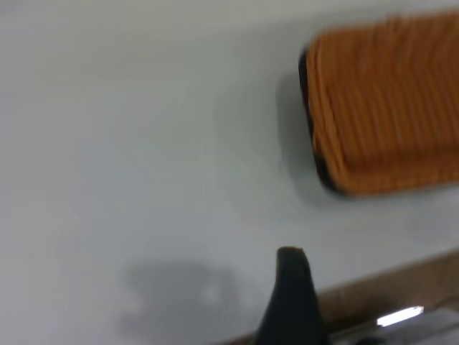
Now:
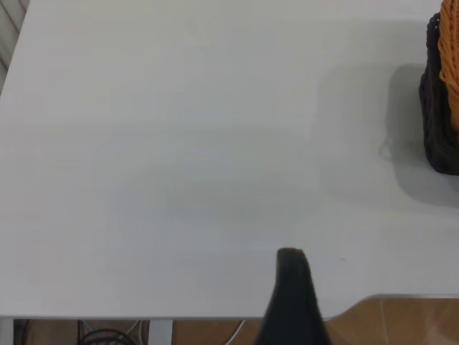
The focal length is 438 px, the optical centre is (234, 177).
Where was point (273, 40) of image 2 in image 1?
[155, 72]
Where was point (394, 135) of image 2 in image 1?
[288, 149]
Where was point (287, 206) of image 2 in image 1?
[210, 246]
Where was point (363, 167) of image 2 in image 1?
[267, 189]
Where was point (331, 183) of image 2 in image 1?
[243, 213]
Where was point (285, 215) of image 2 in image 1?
[210, 255]
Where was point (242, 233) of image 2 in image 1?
[178, 284]
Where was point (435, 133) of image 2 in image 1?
[319, 166]
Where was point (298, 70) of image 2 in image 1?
[188, 101]
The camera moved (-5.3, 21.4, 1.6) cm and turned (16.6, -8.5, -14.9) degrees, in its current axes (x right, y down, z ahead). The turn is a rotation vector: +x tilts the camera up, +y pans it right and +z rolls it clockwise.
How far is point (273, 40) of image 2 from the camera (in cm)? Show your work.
Match in image 1: (155, 72)
Lens distortion: small
Without the rotation = (155, 72) rotated by (-16.6, 8.5, 14.9) degrees = (234, 192)
Disparity in y = 192 - 40 = 152 px
Pixels from centre = 192 - 177 = 15 px
Depth = (focal length * move down - pixels from centre * move ahead) / disparity = (438 * 21.4 - 15 * 1.6) / 152 = (9373.2 - 24) / 152 = 9349.2 / 152 = 61.5 cm
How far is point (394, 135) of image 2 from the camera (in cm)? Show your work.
Match in image 1: (288, 149)
Lens distortion: small
Without the rotation = (288, 149) rotated by (-16.6, 8.5, 14.9) degrees = (347, 302)
Disparity in y = 302 - 135 = 167 px
Pixels from centre = 302 - 177 = 125 px
Depth = (focal length * move down - pixels from centre * move ahead) / disparity = (438 * 21.4 - 125 * 1.6) / 167 = (9373.2 - 200) / 167 = 9173.2 / 167 = 54.9 cm
